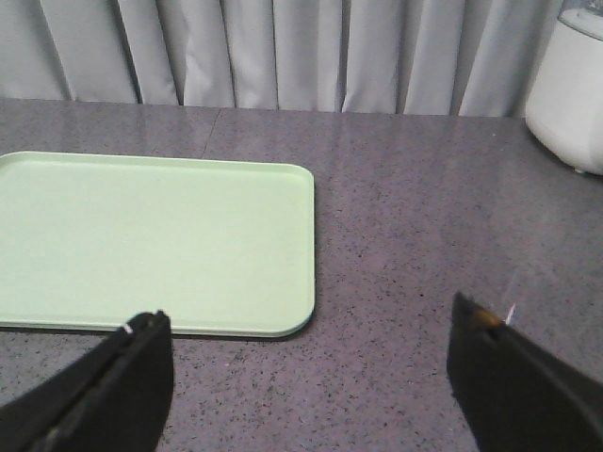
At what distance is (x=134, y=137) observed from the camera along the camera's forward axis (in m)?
0.643

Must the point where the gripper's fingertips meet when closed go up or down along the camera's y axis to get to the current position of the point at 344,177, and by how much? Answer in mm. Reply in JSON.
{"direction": "up", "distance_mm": 78}

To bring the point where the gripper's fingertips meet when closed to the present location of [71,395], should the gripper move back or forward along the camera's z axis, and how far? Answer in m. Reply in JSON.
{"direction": "back", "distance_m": 0.040}

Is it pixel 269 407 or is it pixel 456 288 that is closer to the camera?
pixel 269 407

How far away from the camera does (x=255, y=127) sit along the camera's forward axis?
26.94 inches

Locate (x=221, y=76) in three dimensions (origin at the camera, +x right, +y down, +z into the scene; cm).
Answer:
(-11.8, -21.4, 71.9)

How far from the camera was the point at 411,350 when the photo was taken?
0.358m

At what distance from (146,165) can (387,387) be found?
0.390 metres

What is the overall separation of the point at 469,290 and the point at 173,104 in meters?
0.535

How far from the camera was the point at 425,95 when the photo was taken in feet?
2.370

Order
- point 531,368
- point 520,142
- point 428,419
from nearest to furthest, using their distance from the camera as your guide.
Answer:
point 531,368
point 428,419
point 520,142

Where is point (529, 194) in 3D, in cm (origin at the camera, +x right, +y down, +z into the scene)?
(27.3, -2.4, 55.4)

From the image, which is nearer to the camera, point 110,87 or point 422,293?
point 422,293

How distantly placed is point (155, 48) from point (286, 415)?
0.578 meters

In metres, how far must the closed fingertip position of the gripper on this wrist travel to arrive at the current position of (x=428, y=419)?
0.236

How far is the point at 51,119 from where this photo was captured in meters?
0.679

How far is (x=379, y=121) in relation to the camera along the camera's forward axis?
0.720 m

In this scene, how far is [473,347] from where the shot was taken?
10.0cm

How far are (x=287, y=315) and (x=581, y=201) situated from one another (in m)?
0.389

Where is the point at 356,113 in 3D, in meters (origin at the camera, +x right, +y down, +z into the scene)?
(0.093, -0.162, 0.740)

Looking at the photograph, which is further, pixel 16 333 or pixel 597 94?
pixel 597 94

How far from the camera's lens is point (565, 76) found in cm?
56.8

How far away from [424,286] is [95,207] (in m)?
0.344

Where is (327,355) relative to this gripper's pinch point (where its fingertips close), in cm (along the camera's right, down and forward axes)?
(1.9, 7.4, 23.4)

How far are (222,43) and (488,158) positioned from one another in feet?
1.362

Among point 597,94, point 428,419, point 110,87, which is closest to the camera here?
point 428,419

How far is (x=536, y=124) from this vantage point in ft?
2.062
